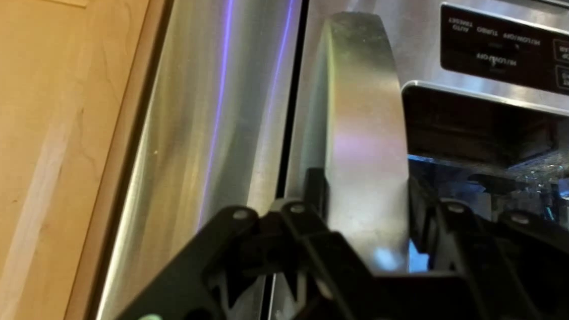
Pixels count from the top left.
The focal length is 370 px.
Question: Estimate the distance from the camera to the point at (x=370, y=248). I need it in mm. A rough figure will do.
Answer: 139 mm

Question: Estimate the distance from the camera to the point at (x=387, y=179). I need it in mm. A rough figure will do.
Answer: 148 mm

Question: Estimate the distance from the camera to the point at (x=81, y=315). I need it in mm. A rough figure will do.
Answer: 229 mm

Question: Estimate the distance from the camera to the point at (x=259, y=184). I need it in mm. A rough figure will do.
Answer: 192 mm

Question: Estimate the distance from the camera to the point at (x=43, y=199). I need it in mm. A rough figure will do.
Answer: 249 mm

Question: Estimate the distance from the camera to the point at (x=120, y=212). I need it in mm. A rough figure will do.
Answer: 247 mm

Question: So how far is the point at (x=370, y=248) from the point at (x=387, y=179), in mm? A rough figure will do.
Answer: 29 mm

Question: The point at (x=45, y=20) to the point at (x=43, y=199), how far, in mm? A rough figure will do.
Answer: 138 mm

